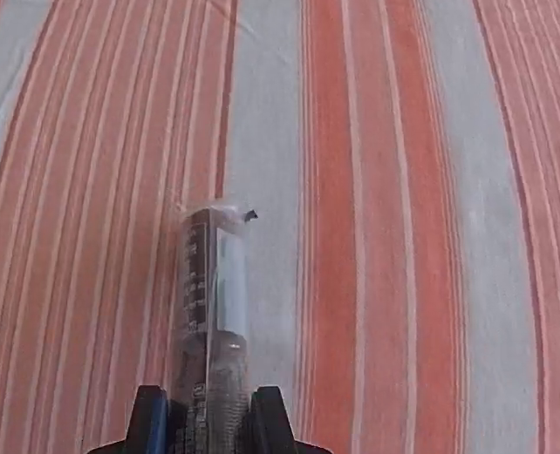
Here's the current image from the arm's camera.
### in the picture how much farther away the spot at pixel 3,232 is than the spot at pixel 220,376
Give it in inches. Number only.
2.0

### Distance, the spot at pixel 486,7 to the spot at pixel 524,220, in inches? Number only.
4.2

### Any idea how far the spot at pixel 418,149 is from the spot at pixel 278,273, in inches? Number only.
2.7

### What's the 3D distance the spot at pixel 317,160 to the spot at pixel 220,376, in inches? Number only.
3.6

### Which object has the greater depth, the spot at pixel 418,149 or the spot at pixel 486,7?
spot at pixel 486,7

